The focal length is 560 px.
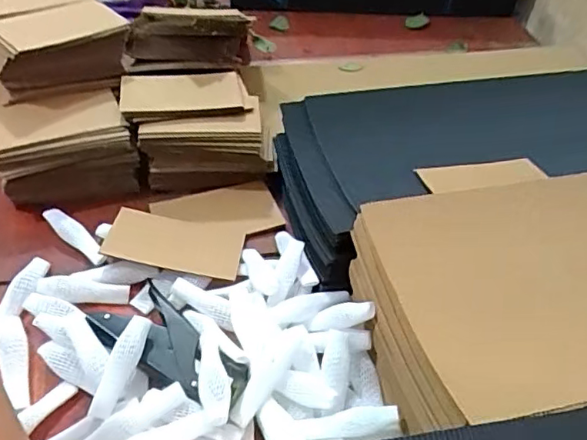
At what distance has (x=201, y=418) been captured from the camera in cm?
44.6

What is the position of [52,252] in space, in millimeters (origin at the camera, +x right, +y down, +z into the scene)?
(-258, 35, 595)

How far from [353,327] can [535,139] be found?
0.401m

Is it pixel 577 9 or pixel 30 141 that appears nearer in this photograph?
pixel 30 141

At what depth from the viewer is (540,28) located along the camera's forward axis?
3.770ft

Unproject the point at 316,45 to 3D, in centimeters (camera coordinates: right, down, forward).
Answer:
(4.2, -31.5, 101.1)

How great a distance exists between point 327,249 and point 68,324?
25.5 centimetres

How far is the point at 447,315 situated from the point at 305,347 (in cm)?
16.2

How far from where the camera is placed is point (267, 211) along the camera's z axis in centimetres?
67.0

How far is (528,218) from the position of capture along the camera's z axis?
0.539 metres

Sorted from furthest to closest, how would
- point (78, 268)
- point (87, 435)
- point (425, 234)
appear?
point (78, 268) > point (425, 234) > point (87, 435)

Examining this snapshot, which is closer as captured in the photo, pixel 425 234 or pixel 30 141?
pixel 425 234

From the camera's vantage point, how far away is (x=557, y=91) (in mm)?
770

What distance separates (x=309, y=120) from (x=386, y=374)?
30.9 centimetres

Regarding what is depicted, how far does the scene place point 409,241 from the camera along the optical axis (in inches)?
20.56

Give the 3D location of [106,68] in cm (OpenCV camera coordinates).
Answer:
(-23.4, -18.9, 69.5)

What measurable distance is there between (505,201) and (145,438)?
0.375 metres

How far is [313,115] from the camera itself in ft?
2.188

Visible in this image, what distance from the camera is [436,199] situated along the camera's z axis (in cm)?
51.2

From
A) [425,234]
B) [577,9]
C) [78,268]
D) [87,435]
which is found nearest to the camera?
[87,435]

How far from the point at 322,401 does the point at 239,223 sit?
0.798 ft

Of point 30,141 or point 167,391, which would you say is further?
point 30,141

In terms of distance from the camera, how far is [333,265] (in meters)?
0.558
